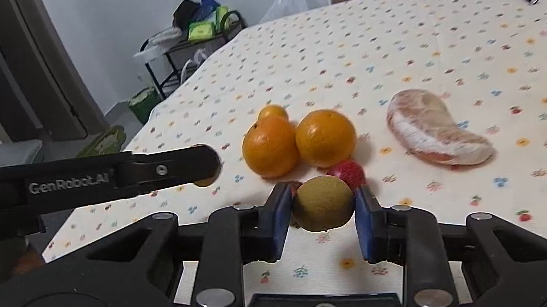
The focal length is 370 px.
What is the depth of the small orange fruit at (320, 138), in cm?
23.6
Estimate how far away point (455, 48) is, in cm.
32.6
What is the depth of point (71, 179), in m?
0.11
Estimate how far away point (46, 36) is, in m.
2.05
